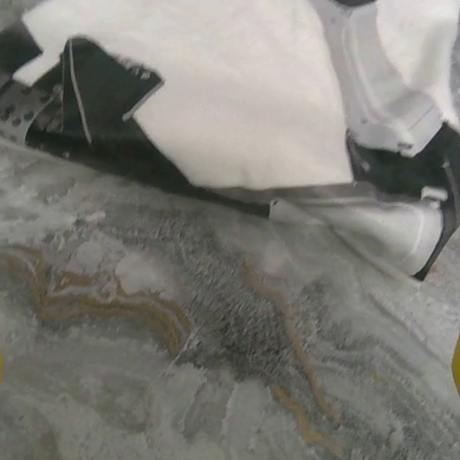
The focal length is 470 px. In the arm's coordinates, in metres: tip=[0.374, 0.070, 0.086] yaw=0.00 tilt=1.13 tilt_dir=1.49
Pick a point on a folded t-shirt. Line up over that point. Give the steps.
Folded t-shirt: at (225, 70)
Going straight down, the gripper lands at: (188, 421)
Error right in the picture ≈ 0.004 m
Error up in the picture ≈ 0.122 m
Picture right, in the arm's axes = (cos(yaw), sin(yaw)) = (cos(0.00), sin(0.00)) = (1.000, 0.000)
Picture up, in the arm's axes = (-sin(yaw), cos(yaw)) = (0.000, 1.000)
Move = error right × picture right + error up × picture up = 0.004 × (1.000, 0.000) + 0.122 × (0.000, 1.000) = (0.004, 0.122) m
Target = tip + move = (0.374, 0.070) + (0.004, 0.122) = (0.378, 0.192) m
Length of the move = √(0.004² + 0.122²) = 0.122 m
Lined up to begin with (within 0.02 m)? 0.122 ≥ 0.02, so no
